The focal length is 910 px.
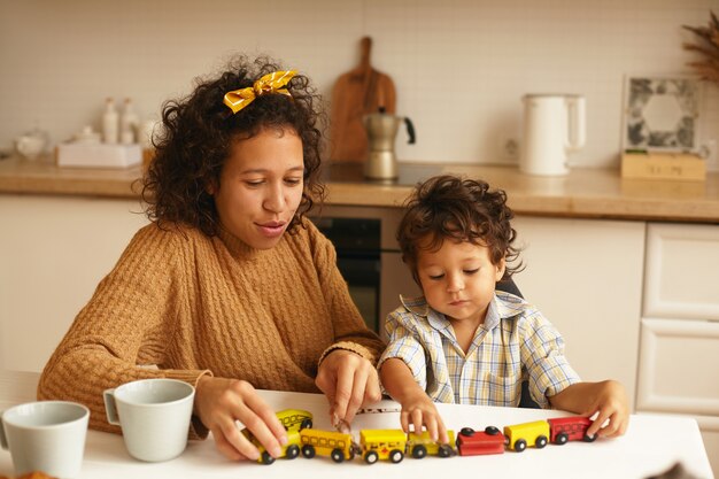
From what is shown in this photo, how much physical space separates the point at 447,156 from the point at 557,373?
1819 millimetres

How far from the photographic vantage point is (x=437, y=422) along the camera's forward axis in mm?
1103

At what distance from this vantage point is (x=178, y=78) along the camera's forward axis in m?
3.21

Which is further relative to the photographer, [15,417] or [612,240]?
[612,240]

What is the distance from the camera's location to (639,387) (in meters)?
2.59

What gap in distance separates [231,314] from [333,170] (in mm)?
1496

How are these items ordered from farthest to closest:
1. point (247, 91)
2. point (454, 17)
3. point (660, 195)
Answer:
point (454, 17), point (660, 195), point (247, 91)

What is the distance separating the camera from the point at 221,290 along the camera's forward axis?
149cm

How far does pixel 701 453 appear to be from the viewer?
111 centimetres

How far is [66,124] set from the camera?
328 centimetres

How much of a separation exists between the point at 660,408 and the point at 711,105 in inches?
42.0

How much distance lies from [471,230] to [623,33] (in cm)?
180

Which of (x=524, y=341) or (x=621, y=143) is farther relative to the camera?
(x=621, y=143)

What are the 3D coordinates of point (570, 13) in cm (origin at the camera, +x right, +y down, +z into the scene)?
(70, -75, 301)

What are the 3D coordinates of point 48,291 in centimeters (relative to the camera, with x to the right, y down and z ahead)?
(-96, 16, 280)

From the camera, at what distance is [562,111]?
113 inches

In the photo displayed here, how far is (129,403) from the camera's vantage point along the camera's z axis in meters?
1.01

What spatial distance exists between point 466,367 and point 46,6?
93.2 inches

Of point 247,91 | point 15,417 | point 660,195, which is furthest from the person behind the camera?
point 660,195

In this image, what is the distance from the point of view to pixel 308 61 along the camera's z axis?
3.13 metres

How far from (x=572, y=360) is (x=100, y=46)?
6.36 ft

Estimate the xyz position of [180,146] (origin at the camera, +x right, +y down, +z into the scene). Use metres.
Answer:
(-0.30, -0.16, 1.52)

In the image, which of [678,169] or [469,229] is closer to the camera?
[469,229]
